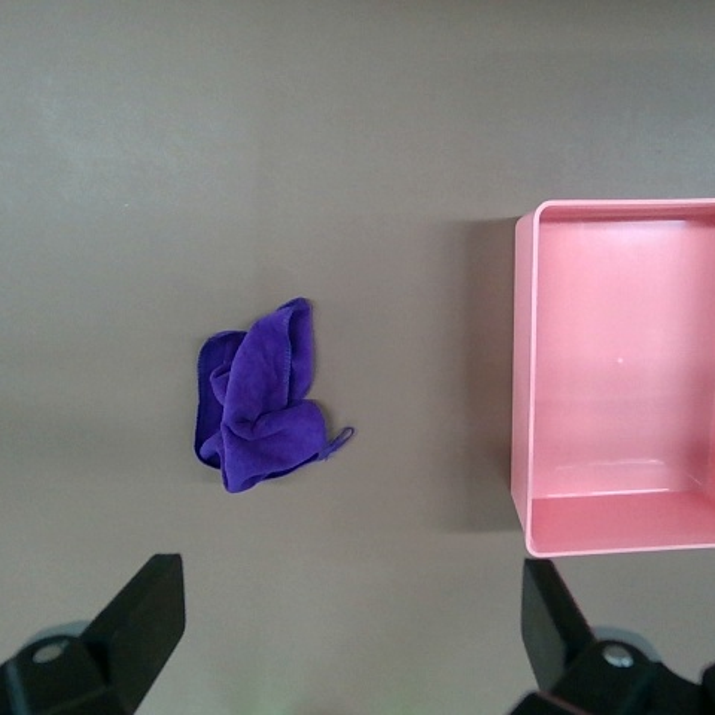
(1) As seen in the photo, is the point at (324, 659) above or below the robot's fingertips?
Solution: Below
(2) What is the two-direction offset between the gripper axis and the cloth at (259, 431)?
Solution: Left: 11.5 cm, down: 5.1 cm
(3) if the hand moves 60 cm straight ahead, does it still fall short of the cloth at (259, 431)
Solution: No
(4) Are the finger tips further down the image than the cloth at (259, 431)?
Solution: Yes
